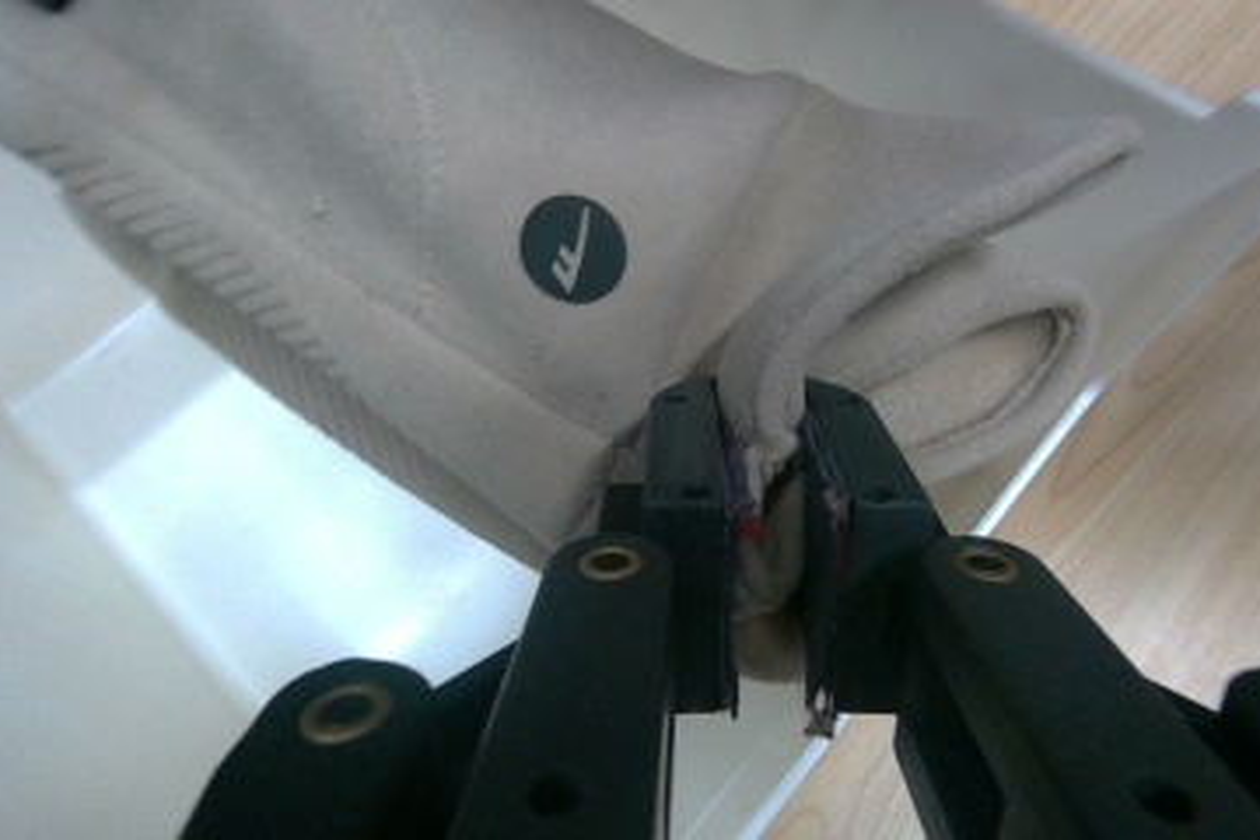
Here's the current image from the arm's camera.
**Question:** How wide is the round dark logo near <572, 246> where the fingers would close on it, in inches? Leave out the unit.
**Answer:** 0.7

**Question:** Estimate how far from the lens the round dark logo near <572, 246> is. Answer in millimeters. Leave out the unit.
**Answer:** 131

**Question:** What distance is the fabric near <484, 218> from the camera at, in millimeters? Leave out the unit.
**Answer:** 128

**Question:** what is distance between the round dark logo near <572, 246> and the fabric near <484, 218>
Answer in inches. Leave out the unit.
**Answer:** 0.6

